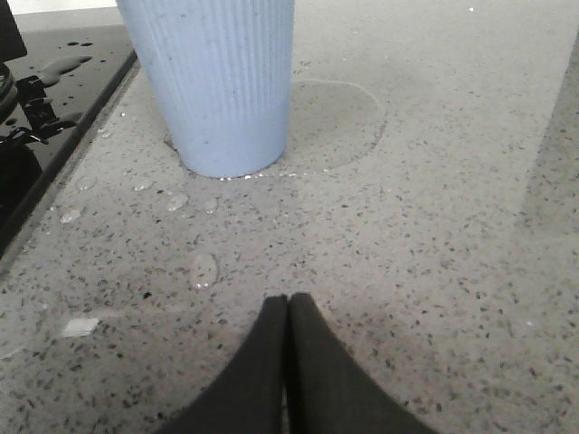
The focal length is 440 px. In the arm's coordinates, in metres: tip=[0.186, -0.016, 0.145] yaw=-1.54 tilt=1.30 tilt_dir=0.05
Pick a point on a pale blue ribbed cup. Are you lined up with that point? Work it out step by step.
Pale blue ribbed cup: pixel (212, 81)
Going straight down, the gripper lands at: (303, 375)
Gap right in the image: about -0.027 m
Gap up in the image: about 0.099 m
Image right, in the arm's axes = (cos(yaw), sin(yaw)) = (cos(-1.54), sin(-1.54)) = (0.031, -1.000)
Image up, in the arm's axes = (-sin(yaw), cos(yaw)) = (1.000, 0.031)
Move = gap right * image right + gap up * image up = -0.027 * (0.031, -1.000) + 0.099 * (1.000, 0.031) = (0.098, 0.030) m
Goal = tip + move = (0.186, -0.016) + (0.098, 0.030) = (0.284, 0.014) m
Distance to move = sqrt(0.098^2 + 0.030^2) = 0.102 m
Lined up (within 0.02 m)? 0.102 >= 0.02, so no
